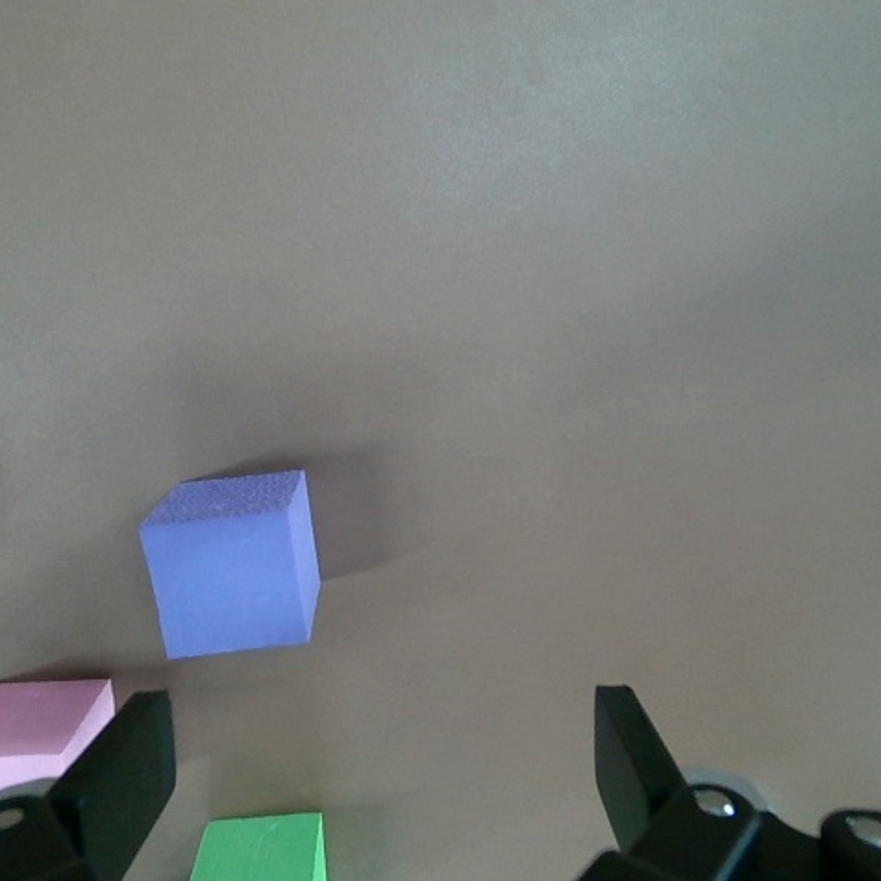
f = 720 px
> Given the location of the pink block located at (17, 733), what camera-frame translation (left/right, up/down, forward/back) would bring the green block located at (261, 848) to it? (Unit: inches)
Left: 3.9 inches, up: 3.1 inches and back: 1.9 inches
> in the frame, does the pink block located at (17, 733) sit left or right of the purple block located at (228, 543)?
Left
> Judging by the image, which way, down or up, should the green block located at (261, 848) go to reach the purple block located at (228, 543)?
Up
